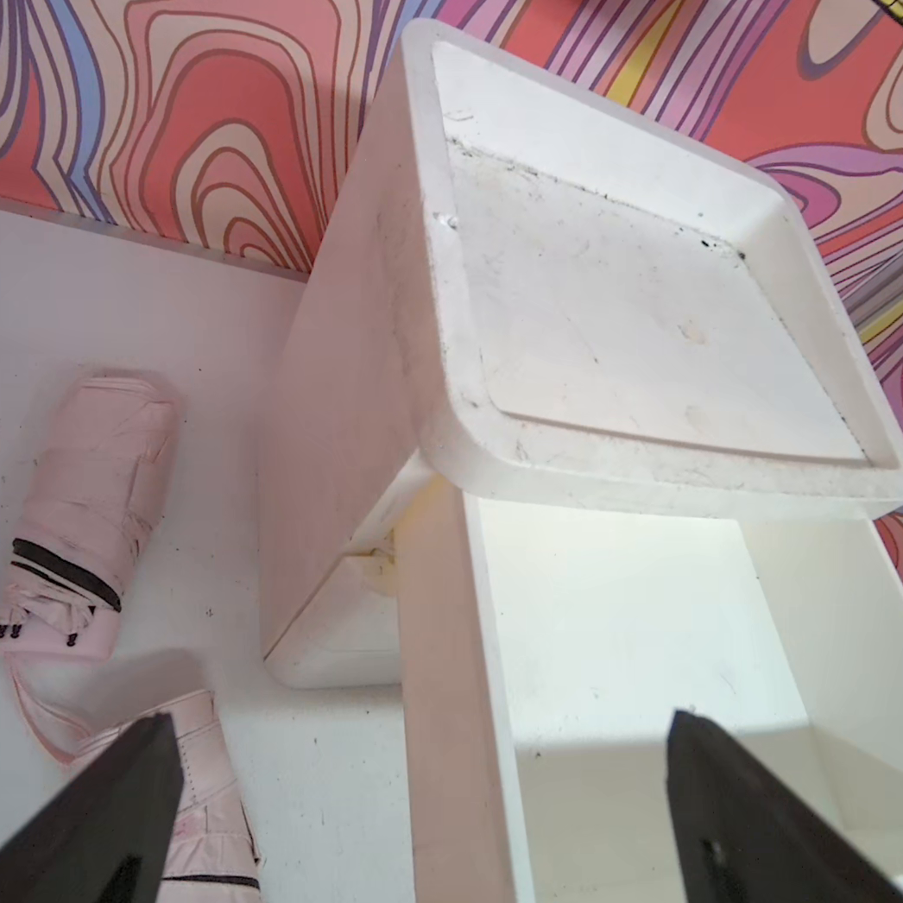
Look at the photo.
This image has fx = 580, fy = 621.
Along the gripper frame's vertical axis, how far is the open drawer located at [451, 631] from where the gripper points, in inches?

down: 1.7

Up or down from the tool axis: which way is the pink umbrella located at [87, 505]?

down

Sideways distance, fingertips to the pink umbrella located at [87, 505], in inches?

left: 7.1

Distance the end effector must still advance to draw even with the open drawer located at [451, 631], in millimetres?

68

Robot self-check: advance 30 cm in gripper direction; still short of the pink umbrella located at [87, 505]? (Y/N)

N

